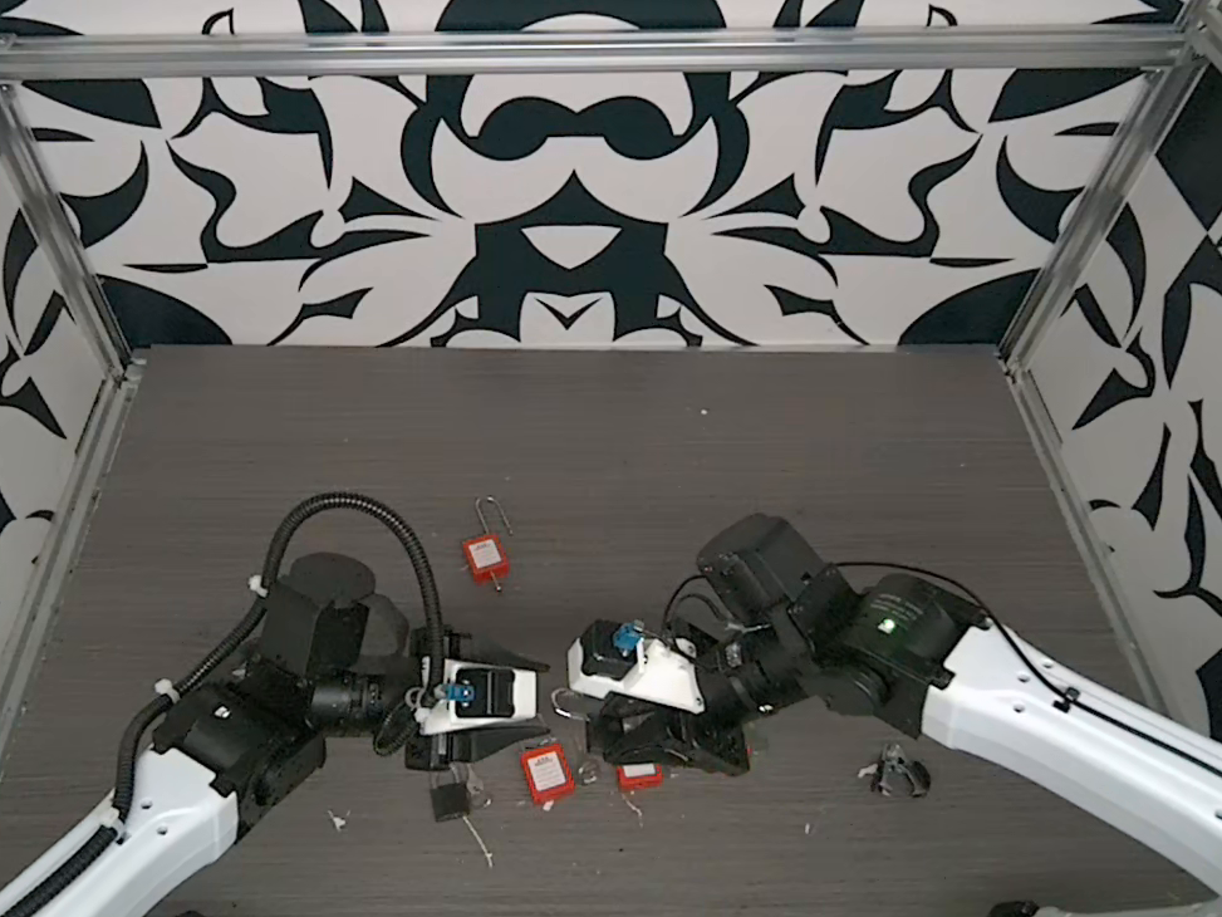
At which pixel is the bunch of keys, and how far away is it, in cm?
(892, 764), 88.5 cm
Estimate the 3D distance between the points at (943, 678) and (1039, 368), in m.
0.915
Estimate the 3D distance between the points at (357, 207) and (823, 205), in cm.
55.4
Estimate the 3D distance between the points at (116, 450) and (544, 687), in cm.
75.2
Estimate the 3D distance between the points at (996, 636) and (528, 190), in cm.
75.9
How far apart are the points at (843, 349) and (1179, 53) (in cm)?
48.2
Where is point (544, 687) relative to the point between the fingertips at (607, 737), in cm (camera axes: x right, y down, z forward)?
-5.0, -6.4, -10.3
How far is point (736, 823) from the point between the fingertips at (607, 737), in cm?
22.0
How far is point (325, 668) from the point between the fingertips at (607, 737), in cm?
23.4
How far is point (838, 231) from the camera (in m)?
1.160
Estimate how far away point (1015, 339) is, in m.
1.265
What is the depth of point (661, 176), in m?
1.096
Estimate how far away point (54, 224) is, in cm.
110.3
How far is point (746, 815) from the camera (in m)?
0.869
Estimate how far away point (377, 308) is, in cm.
124.1
